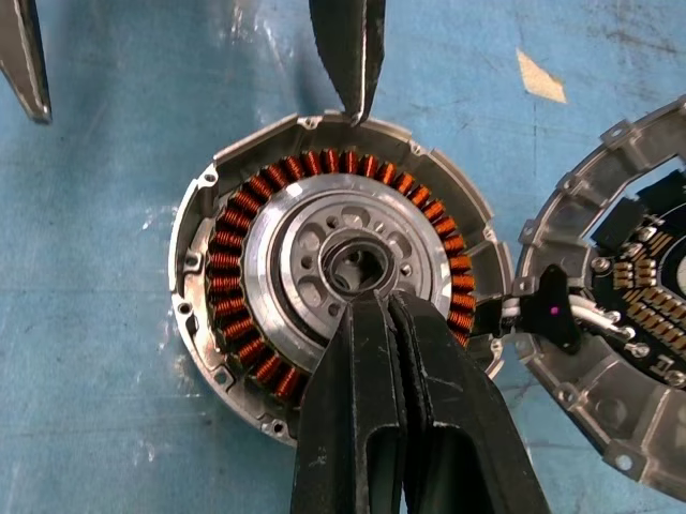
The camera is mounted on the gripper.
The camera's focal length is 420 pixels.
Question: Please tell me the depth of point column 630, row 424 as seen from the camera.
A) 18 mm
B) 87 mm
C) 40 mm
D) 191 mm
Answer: B)

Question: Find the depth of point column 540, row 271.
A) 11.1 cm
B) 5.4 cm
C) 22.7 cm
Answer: A)

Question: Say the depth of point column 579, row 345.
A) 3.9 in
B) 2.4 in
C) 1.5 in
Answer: A)

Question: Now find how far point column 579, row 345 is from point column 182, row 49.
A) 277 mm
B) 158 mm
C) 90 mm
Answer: B)

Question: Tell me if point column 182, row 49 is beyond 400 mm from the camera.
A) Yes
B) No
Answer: B)

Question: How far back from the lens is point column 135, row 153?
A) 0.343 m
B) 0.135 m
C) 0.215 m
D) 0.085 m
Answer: B)

